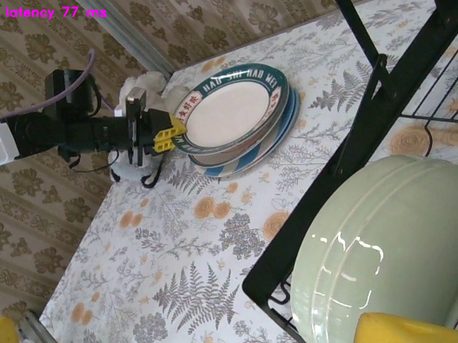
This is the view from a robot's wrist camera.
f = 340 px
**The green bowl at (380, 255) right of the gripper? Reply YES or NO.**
YES

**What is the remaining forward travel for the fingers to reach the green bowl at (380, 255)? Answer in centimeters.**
Approximately 7.5 centimeters

